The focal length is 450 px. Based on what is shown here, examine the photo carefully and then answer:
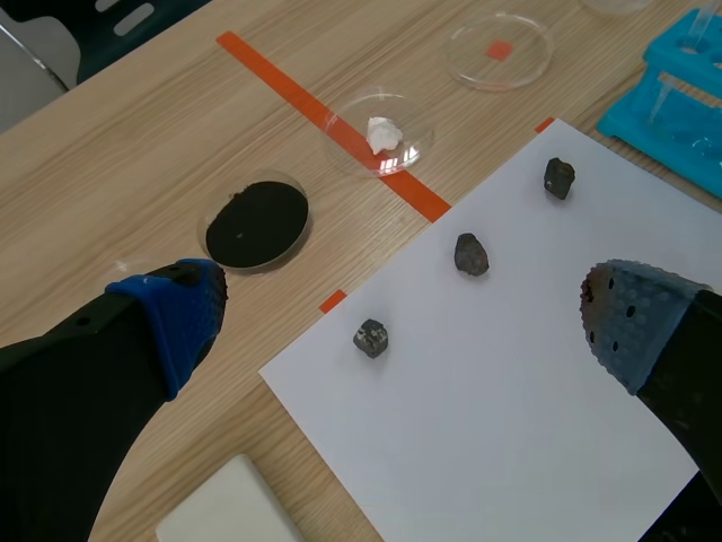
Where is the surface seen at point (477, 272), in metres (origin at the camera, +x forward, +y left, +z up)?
(0.291, -0.074, 0.004)

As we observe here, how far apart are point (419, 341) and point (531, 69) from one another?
259 millimetres

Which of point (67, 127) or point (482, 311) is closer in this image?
point (482, 311)

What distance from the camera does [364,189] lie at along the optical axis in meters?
0.345

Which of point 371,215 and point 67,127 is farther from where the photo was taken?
point 67,127

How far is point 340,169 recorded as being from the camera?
1.168ft

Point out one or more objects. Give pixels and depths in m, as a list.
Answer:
- white block [231,509]: 0.242 m

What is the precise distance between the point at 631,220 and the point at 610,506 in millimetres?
181

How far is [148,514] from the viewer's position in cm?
26.1

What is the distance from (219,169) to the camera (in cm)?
37.6

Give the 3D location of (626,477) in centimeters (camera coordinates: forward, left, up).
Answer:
(23.4, -13.9, -10.6)

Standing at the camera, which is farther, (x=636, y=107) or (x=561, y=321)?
(x=636, y=107)

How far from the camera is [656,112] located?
311mm

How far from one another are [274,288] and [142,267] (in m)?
0.112

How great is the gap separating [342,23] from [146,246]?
0.290m

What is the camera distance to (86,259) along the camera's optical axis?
1.160 feet

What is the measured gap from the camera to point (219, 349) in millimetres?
301

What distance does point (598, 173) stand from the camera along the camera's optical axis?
321 millimetres
